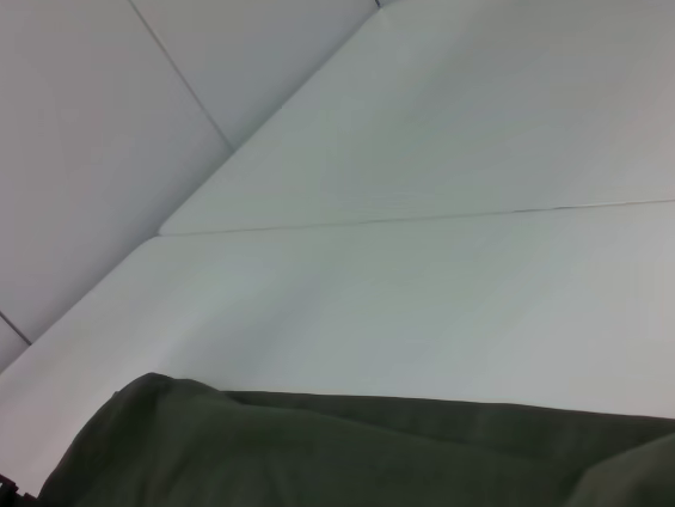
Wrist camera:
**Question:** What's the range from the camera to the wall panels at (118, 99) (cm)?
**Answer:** around 95.4 centimetres

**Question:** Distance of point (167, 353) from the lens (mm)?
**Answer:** around 652 millimetres

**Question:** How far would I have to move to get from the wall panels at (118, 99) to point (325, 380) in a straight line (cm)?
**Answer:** around 61.4 centimetres

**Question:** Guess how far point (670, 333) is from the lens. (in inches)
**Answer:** around 14.5 inches

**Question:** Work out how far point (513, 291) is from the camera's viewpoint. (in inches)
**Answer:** around 18.1 inches

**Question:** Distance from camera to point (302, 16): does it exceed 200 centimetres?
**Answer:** no

